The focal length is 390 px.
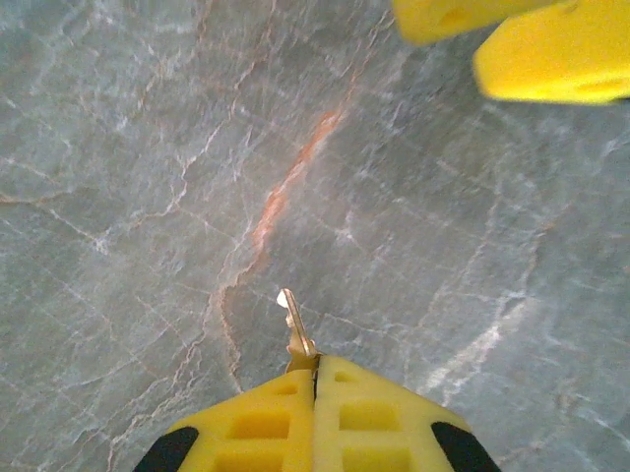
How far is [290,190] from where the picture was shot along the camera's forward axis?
128 mm

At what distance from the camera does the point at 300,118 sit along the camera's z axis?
0.428 feet

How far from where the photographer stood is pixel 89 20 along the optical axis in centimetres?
12.9

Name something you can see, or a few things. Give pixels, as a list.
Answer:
- key [293, 327]

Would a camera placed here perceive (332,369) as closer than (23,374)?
Yes

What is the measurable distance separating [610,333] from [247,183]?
13.3 centimetres

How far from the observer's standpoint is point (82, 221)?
12.4 centimetres

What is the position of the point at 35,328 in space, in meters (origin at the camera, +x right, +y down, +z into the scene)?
(-0.086, 0.029, 0.121)

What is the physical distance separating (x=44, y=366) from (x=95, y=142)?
7.3 centimetres

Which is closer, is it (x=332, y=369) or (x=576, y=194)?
(x=332, y=369)

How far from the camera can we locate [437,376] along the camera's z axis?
12.6 cm

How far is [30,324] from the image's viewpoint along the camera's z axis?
121 mm

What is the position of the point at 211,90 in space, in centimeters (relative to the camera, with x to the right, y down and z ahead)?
(-3.3, -4.9, 13.0)

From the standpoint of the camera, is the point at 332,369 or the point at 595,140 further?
the point at 595,140

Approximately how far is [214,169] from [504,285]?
0.343ft

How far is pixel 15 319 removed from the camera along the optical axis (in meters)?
0.12

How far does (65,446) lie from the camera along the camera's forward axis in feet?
0.39

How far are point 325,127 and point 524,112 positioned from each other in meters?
0.07
